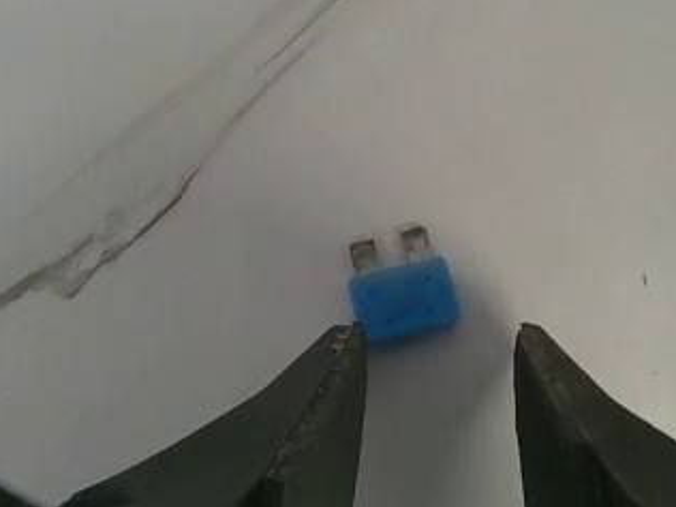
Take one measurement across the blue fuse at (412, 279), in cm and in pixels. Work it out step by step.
Real span ≈ 1.8 cm
Opposite edges: (351, 297), (448, 270)
Apparent span = √((448 - 351)² + (297 - 270)²) = 101 px
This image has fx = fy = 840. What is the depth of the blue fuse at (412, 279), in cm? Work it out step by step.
Distance from the camera = focal length × real span / apparent span = 840 × 1.8 / 101 = 15.0 cm
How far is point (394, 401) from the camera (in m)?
0.154
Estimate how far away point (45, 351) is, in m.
0.147
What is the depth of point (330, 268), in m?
0.154
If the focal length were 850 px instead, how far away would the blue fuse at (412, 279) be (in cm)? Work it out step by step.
Distance from the camera = focal length × real span / apparent span = 850 × 1.8 / 101 = 15.1 cm
